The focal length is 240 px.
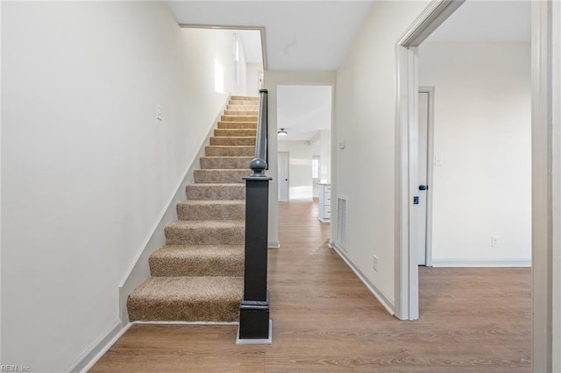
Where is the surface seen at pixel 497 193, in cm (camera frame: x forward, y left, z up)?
(263, -242, -8)

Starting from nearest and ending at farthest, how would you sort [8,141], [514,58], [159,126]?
[8,141], [159,126], [514,58]

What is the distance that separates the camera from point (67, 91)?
3.56ft

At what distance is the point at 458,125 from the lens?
2619 mm

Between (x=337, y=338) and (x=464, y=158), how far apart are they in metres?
2.42

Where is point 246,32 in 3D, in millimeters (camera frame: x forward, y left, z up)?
(6039, 863, 3935)

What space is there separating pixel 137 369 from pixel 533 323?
173 centimetres

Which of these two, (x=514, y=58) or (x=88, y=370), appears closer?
(x=88, y=370)

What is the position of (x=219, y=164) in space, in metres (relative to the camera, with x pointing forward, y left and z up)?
(3.06, 0.79, 0.29)

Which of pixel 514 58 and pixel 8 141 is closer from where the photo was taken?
pixel 8 141

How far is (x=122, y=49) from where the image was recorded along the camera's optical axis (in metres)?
1.49

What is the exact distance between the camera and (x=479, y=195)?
8.66 ft

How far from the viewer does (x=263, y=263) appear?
1.43m

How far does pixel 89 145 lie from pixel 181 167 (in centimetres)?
132

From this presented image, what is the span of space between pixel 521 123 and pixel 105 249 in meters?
4.00

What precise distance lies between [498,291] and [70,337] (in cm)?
307

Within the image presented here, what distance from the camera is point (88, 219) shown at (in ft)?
3.98

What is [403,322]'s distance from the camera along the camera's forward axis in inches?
62.6

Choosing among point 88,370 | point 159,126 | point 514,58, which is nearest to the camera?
point 88,370

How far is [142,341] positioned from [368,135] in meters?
2.25

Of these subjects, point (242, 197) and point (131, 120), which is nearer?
point (131, 120)

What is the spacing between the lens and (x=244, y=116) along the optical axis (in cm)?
425

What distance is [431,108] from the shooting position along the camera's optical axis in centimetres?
262
